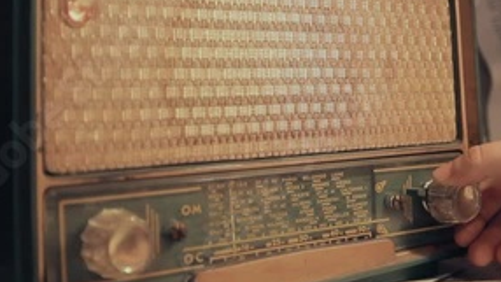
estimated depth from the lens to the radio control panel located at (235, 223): 29.3 in
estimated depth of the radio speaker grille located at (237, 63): 29.6 in
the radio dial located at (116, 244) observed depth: 27.0 in
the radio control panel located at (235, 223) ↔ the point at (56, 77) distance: 5.5 in
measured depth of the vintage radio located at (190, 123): 28.7 in
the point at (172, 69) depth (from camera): 28.4 in
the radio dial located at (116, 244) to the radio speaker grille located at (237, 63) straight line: 5.3 in
